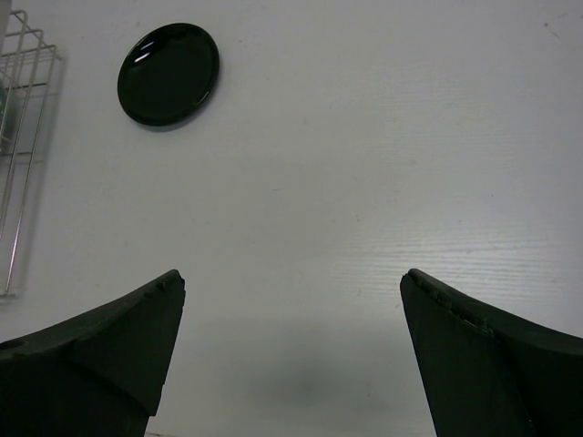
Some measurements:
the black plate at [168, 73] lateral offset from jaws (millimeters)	left 155
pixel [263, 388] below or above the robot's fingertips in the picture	below
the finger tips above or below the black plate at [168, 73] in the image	below
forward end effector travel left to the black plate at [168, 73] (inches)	15.2
